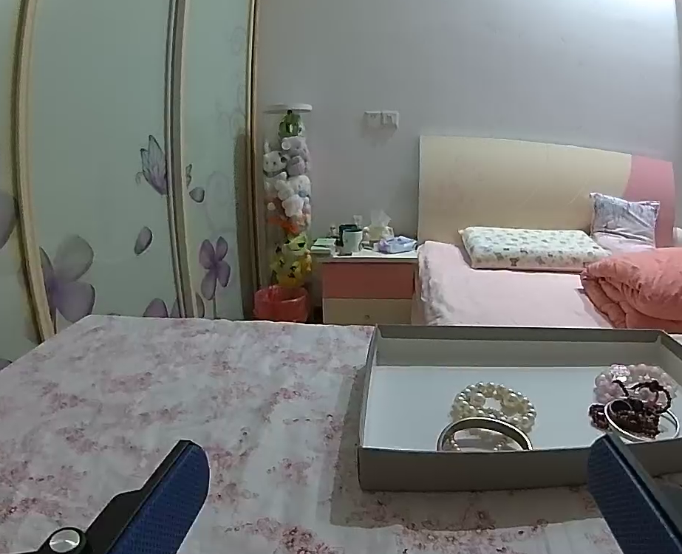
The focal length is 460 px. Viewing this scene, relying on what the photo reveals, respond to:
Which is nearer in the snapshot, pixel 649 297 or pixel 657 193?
pixel 649 297

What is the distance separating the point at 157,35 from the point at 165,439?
4.871 feet

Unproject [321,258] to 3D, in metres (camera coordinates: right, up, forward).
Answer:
(-0.095, 0.090, 2.163)

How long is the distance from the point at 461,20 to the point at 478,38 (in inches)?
5.25

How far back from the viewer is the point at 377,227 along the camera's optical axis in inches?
89.66

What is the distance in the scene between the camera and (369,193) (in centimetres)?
237.5

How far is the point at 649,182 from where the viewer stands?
6.822 ft

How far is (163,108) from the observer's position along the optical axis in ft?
4.833

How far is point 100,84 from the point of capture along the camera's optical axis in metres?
1.088

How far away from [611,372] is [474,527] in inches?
9.80

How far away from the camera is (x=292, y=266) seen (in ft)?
7.461

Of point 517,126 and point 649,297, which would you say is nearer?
point 649,297

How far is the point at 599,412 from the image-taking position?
0.326 meters

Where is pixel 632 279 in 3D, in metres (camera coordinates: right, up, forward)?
(0.882, 0.006, 1.191)

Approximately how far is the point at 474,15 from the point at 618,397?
2339mm

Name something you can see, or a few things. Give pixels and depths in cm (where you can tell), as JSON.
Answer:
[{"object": "pink bead bracelet", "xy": [608, 379]}, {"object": "silver ring", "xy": [633, 414]}, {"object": "white pearl bracelet", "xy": [493, 402]}, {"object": "shallow grey tray", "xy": [474, 470], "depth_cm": 25.4}, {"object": "table", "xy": [103, 391], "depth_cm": 39.7}]

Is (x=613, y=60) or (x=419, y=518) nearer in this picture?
(x=419, y=518)

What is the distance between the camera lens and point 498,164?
7.197 ft
